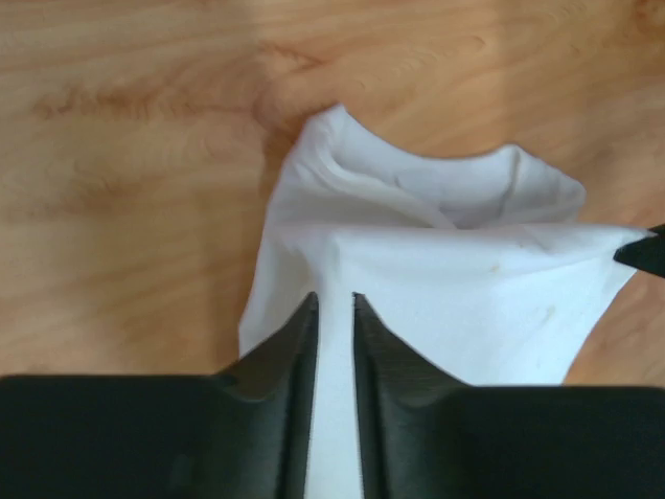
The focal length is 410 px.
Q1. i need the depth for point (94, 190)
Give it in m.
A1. 0.179 m

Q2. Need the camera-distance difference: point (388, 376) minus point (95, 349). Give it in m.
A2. -0.115 m

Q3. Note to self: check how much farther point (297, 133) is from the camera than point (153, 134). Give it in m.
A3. 0.028 m

